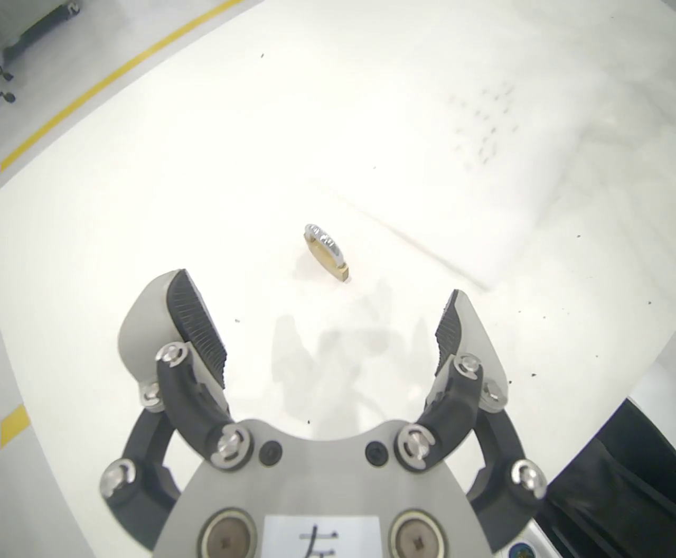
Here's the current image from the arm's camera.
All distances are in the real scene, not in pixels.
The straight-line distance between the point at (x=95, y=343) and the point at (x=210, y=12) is 84 inches.
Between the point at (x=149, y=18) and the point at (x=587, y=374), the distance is 103 inches.
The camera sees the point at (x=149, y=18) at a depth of 58 inches.
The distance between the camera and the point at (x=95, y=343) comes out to 9 inches.
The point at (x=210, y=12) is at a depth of 56 inches.
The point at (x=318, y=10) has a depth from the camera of 12 inches.
